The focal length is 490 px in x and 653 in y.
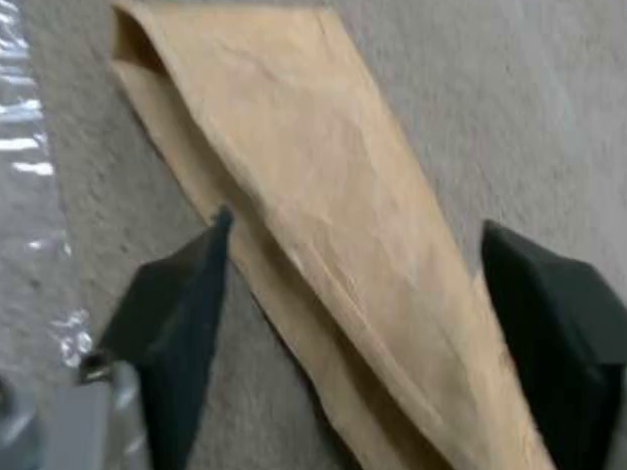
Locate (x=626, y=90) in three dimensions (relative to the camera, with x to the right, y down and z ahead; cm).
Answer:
(26.0, -9.0, 40.5)

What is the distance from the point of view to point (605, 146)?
13.35 inches

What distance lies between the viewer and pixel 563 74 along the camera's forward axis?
0.35 metres

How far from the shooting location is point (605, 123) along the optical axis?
355mm

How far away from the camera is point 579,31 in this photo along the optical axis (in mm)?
400

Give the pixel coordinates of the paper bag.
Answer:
(342, 237)

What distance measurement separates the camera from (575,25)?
400 mm

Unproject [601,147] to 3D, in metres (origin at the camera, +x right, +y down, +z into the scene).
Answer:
(0.198, -0.045, 0.336)

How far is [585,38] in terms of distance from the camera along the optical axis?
0.40 meters

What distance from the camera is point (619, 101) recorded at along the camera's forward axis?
1.273ft

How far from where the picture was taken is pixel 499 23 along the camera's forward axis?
0.33m
